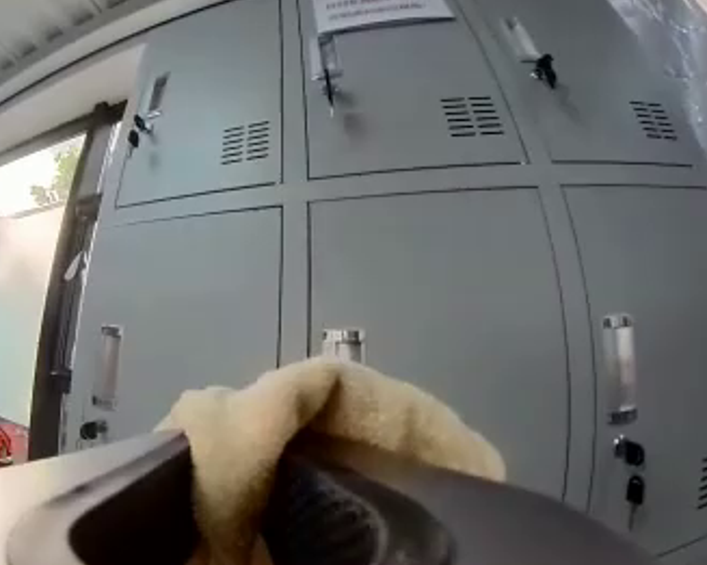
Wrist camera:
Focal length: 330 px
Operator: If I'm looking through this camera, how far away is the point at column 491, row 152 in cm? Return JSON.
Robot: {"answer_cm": 37.6}
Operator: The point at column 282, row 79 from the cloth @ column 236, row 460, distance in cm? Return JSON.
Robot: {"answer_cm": 48.9}
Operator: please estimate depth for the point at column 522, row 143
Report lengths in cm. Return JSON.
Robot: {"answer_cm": 37.8}
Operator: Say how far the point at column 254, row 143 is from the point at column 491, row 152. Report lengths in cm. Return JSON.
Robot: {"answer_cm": 29.1}
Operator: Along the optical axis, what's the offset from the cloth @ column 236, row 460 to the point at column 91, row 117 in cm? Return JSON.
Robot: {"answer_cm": 120.3}
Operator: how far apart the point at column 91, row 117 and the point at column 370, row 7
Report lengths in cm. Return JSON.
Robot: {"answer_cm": 174.3}
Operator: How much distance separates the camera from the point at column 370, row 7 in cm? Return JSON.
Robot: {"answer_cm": 44.8}
